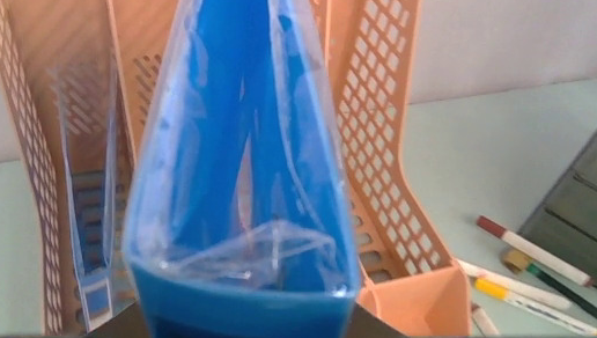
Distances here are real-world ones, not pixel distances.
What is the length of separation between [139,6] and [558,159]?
1.819ft

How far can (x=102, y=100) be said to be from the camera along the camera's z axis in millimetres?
483

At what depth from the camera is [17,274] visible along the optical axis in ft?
1.433

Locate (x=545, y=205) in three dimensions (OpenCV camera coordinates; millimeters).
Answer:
(248, 37, 522)

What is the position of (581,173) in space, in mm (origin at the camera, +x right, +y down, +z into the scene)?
(260, 4, 481)

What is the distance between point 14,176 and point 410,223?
417 millimetres

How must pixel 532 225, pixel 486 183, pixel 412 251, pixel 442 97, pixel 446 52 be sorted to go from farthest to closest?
pixel 442 97
pixel 446 52
pixel 486 183
pixel 532 225
pixel 412 251

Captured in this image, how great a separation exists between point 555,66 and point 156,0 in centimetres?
63.0

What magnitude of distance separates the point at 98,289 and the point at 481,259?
40.4 centimetres

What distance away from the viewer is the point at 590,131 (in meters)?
0.732

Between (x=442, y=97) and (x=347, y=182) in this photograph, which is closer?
(x=347, y=182)

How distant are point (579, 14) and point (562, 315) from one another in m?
0.442

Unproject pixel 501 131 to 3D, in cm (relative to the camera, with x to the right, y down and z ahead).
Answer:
(27.3, -5.0, 70.0)

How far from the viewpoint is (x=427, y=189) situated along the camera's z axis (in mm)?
601

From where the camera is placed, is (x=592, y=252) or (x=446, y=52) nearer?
(x=592, y=252)

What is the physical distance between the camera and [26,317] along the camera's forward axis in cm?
41.1

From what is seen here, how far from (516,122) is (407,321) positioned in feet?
1.281

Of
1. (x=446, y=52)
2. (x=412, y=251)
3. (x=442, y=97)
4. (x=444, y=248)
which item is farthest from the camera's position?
(x=442, y=97)

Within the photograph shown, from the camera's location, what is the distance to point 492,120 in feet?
2.341

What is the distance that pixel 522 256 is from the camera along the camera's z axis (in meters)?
0.538

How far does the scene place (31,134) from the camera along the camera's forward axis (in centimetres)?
39.7

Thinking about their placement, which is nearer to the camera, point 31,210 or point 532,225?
point 31,210

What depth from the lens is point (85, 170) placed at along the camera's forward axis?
526mm
